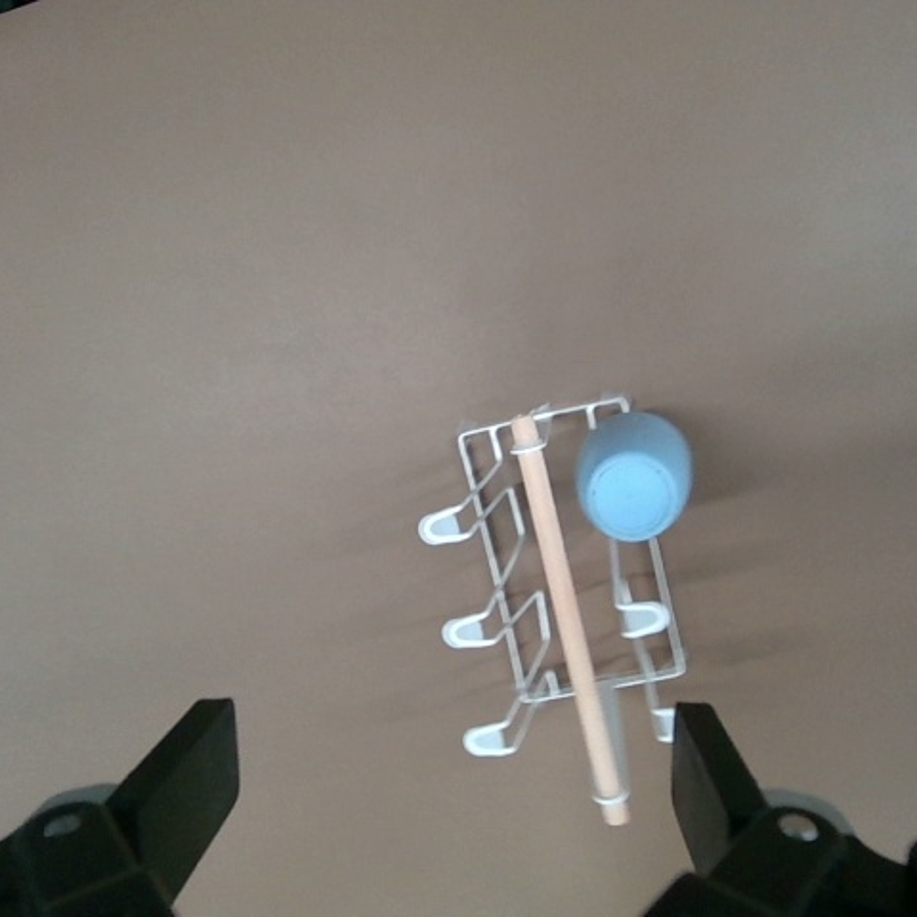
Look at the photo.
In the wrist camera's image, what's the vertical gap between the blue cup and the gripper's pointing direction? Round it.
up 0.04 metres
From the tips of the fingers, how far forward along the approach axis is the blue cup? Round it.
0.26 metres
